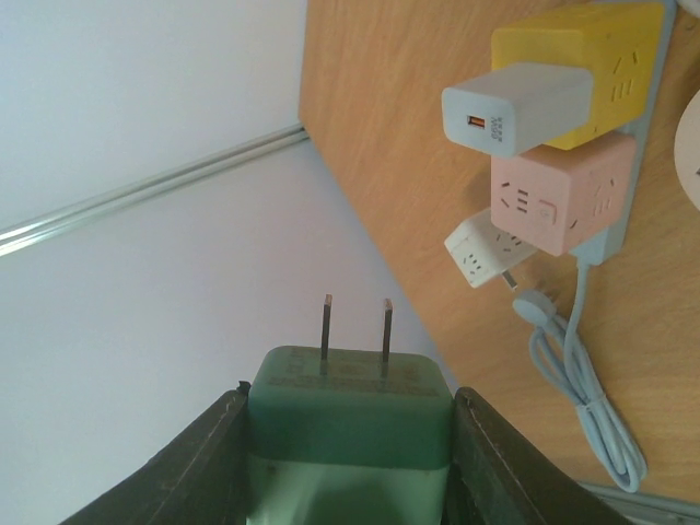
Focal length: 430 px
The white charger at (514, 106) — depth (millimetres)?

185

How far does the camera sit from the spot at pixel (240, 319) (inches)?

28.4

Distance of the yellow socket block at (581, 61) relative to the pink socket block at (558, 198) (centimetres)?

7.4

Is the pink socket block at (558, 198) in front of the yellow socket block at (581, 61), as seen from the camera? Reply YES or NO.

NO

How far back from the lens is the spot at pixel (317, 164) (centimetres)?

85.7

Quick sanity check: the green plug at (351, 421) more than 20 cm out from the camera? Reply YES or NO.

NO

